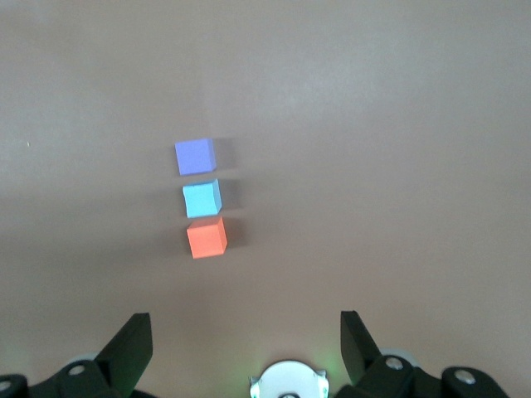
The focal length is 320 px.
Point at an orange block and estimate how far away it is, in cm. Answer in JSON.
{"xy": [207, 238], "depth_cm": 63.3}
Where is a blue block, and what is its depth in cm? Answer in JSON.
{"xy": [196, 157], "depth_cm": 59.3}
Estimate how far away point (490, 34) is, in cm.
59.6
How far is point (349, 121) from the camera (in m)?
0.635
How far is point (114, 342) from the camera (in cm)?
12.1
